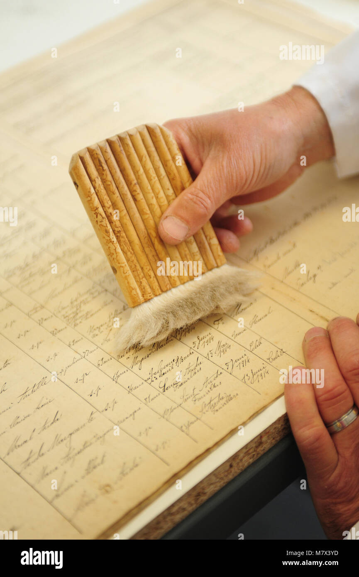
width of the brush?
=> About 6.8 centimeters
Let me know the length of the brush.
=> About 12.8 centimeters
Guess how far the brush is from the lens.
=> About 50.8 centimeters
